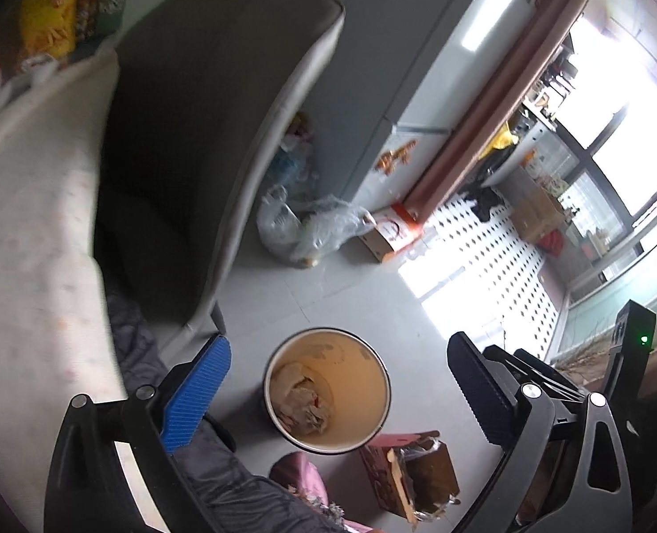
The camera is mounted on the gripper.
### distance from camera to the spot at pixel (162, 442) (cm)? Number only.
4.9

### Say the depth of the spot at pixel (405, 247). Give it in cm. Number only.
121.1

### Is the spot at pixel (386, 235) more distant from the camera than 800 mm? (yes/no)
yes

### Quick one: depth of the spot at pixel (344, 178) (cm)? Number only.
97.1

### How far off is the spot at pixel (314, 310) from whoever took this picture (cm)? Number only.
97.8

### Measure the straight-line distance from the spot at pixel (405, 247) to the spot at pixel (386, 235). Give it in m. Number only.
0.127

